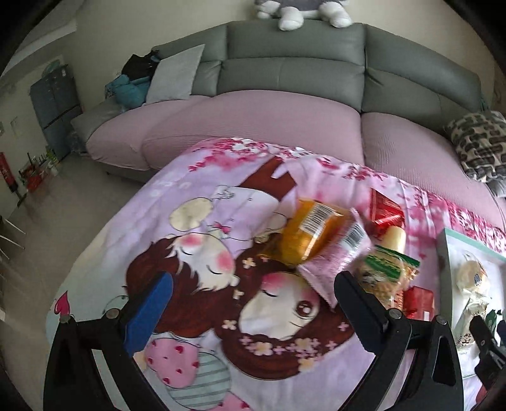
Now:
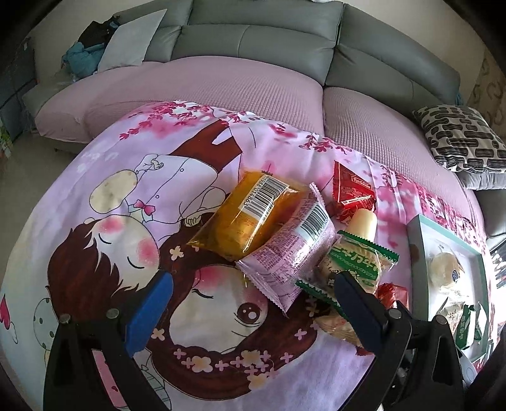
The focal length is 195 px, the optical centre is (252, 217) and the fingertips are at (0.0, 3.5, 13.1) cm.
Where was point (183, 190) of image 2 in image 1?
[253, 215]
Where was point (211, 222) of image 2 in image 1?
[276, 239]
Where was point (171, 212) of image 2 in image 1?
[244, 232]
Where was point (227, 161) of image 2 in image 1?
[286, 192]
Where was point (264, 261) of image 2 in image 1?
[318, 265]
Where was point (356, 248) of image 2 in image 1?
[385, 255]
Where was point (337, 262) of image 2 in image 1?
[370, 265]
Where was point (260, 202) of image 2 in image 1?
[314, 223]
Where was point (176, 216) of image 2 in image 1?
[248, 235]
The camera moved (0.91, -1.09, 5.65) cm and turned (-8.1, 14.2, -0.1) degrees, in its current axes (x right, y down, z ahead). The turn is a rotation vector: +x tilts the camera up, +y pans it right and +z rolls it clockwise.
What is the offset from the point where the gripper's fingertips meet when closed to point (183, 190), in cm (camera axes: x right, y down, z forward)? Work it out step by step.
In image 1: (253, 215)
Lens distortion: too large to triangulate
Depth ≈ 19.4 cm
Right of the camera ≈ -7.2 cm
Down from the camera ≈ -2.9 cm
From the fingertips = (right, down, depth) - fingertips = (-7.2, -2.9, 19.4) - (0.0, 3.5, 13.1) = (-7.2, -6.4, 6.3) cm
If I closed now, would that point be between the fingertips? no
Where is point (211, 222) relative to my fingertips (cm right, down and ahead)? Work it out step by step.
In image 1: (276, 239)
Lens distortion: too large to triangulate
Depth ≈ 15.5 cm
Right of the camera = (x - centre x) * depth / focal length = (211 - 252) * 15.5 / 195 = -3.3 cm
Down from the camera = (y - centre y) * depth / focal length = (222 - 217) * 15.5 / 195 = 0.4 cm
From the fingertips = (right, down, depth) - fingertips = (-3.3, 0.4, 15.5) - (0.0, 3.5, 13.1) = (-3.3, -3.1, 2.4) cm
If I closed now, would that point be between the fingertips? no
